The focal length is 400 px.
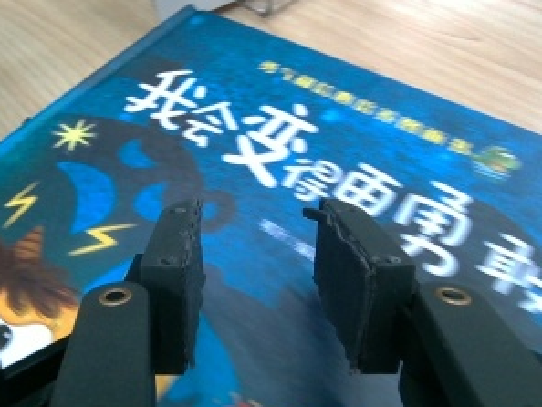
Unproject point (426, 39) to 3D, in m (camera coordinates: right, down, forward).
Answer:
(0.088, -0.094, 0.238)

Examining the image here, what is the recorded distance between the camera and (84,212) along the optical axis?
0.134 meters

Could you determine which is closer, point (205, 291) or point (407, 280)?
point (407, 280)

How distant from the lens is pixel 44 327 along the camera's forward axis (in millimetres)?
111

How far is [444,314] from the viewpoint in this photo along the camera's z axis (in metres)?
0.065

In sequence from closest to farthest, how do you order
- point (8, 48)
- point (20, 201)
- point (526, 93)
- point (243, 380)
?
point (243, 380) < point (20, 201) < point (526, 93) < point (8, 48)

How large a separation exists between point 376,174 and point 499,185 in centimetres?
4.0

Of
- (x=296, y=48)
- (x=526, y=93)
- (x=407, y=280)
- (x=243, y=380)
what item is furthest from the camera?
(x=526, y=93)

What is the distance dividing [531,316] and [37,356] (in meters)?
0.124

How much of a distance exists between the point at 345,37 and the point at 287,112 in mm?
105

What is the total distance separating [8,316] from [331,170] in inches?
4.57

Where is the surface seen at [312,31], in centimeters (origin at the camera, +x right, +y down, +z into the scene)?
(2.5, -10.3, 24.3)

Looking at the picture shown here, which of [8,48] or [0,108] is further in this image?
[8,48]

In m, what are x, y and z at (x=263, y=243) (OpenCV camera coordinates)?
(-0.003, 0.013, 0.128)

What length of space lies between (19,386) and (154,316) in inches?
0.93

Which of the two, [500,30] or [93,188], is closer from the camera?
[93,188]

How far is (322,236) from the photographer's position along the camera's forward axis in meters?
0.094

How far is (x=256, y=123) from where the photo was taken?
15.8 cm

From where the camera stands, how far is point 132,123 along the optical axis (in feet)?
0.519

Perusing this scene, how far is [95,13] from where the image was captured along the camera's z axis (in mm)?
257

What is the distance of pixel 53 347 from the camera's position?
0.064m

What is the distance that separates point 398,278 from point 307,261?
0.181 feet

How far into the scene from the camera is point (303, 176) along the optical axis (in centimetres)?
14.4
